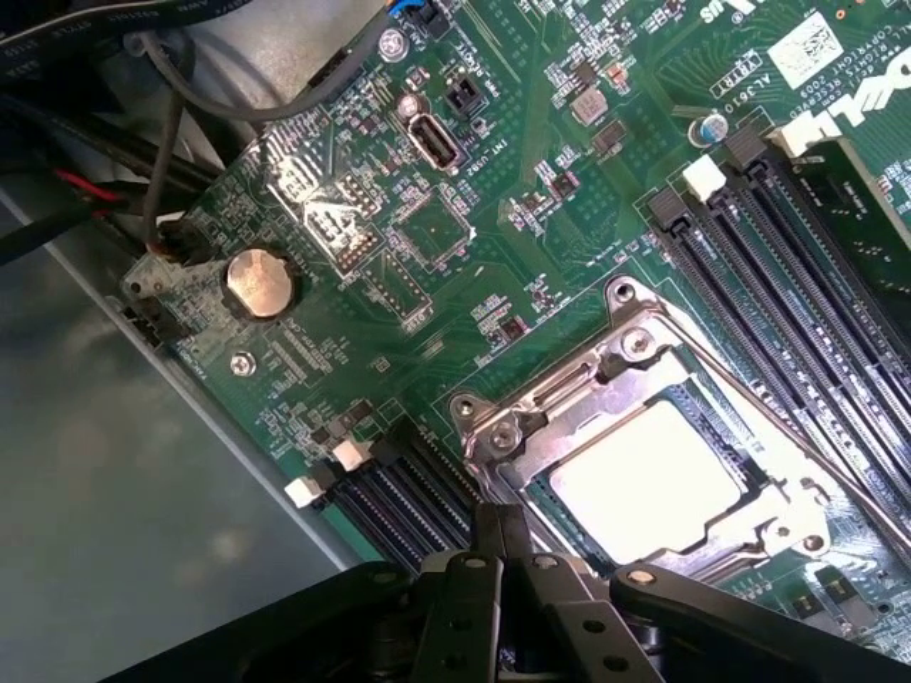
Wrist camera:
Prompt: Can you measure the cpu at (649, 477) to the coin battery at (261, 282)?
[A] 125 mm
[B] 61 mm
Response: [A]

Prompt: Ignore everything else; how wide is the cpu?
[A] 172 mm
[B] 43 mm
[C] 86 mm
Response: [B]

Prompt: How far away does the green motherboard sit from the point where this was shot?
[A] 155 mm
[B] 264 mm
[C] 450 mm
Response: [A]

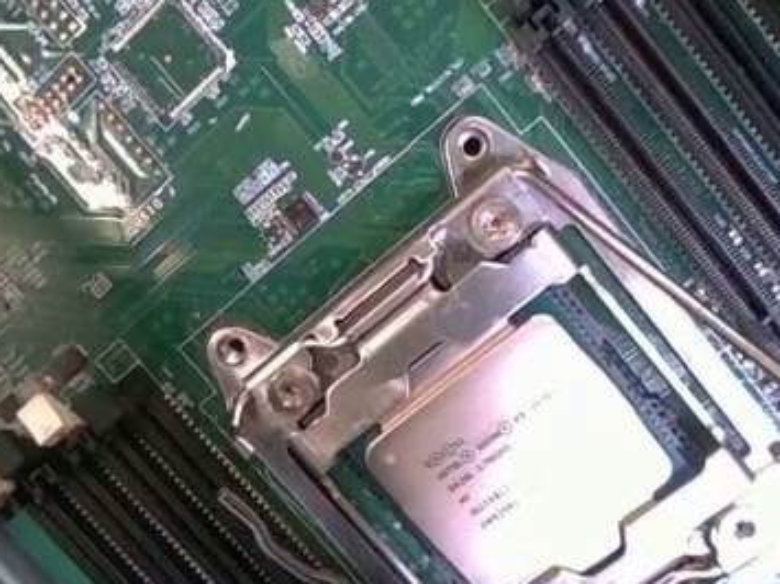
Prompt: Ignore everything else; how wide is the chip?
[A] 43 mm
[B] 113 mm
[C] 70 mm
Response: [A]

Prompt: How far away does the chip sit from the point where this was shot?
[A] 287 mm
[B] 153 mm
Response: [B]

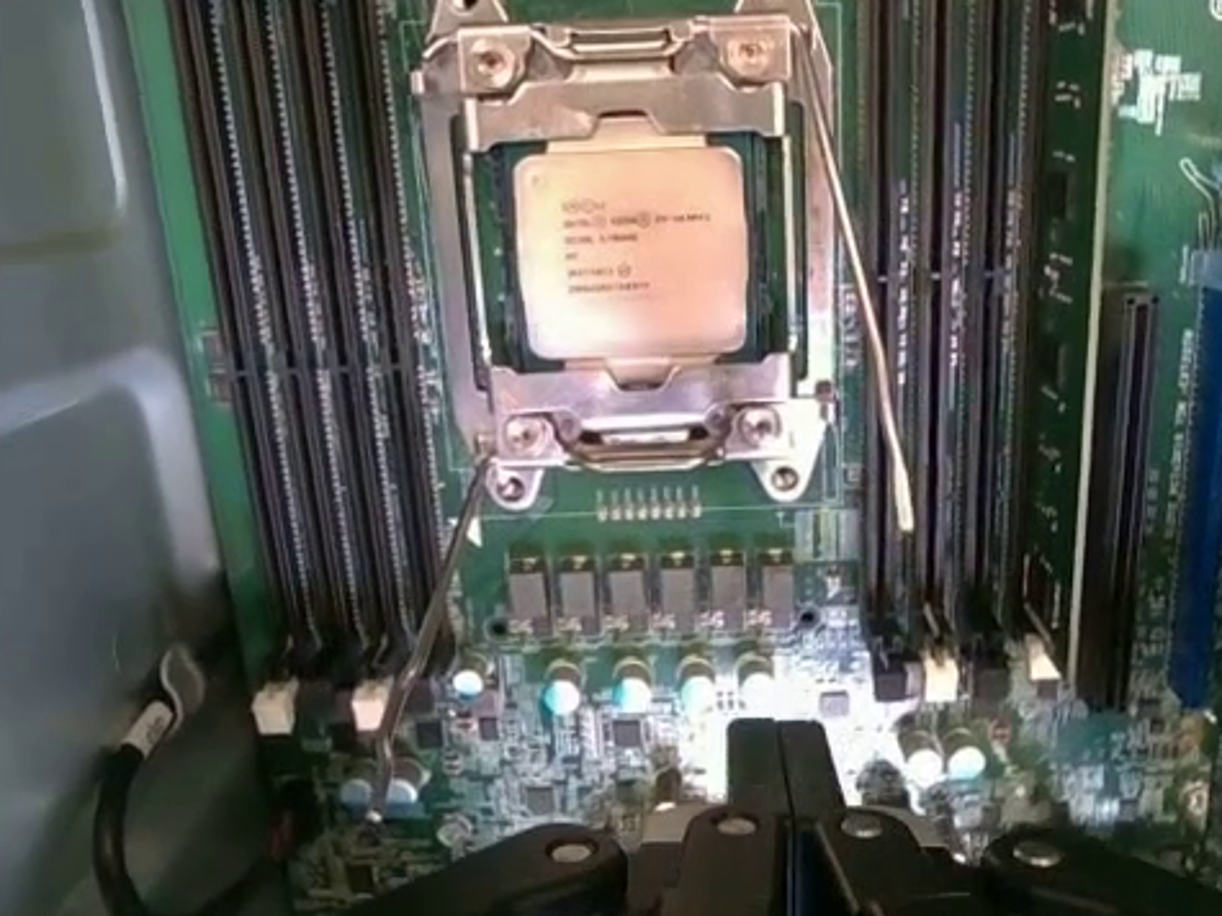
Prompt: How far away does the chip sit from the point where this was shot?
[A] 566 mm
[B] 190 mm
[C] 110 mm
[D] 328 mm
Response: [B]

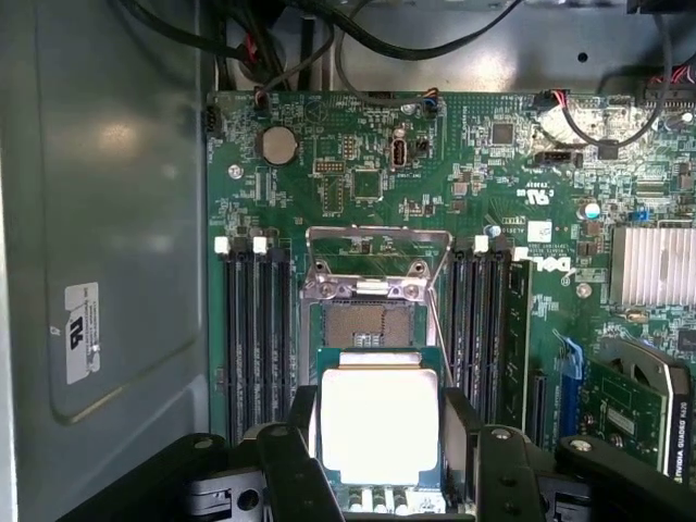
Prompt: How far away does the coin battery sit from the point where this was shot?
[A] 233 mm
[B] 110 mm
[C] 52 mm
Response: [A]

